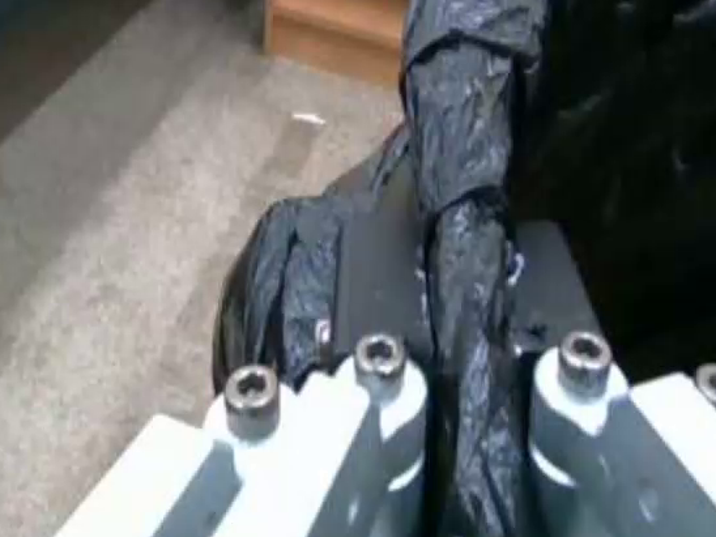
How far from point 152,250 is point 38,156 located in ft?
0.64

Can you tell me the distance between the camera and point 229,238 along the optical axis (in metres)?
0.73

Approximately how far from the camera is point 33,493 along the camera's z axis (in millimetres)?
516

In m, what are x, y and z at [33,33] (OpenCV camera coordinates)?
(-0.484, -0.264, 0.946)

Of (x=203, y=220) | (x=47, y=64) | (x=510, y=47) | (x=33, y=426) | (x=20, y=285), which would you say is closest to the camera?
(x=510, y=47)

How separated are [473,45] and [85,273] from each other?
624 mm

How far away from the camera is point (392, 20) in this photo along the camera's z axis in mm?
989

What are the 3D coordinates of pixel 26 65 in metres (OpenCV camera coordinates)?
(-0.462, -0.213, 0.888)

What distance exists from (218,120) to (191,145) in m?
0.06

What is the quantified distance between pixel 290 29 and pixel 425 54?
0.90 m

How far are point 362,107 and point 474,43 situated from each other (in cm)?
83.1

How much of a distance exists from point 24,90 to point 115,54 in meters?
0.14

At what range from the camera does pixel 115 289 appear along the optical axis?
659mm

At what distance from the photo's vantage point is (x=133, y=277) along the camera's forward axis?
0.67 meters

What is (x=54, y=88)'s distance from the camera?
86.1 cm

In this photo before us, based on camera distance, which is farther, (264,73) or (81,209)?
(264,73)

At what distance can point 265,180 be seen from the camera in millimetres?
802

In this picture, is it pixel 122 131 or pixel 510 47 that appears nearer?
pixel 510 47

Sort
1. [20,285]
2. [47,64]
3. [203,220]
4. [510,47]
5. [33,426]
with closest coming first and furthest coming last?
[510,47] < [33,426] < [20,285] < [203,220] < [47,64]

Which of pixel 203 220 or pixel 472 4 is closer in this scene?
pixel 472 4

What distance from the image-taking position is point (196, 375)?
0.60 m

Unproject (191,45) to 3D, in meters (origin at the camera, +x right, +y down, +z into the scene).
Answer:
(-0.261, -0.263, 0.990)

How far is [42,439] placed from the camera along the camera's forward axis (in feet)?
1.79
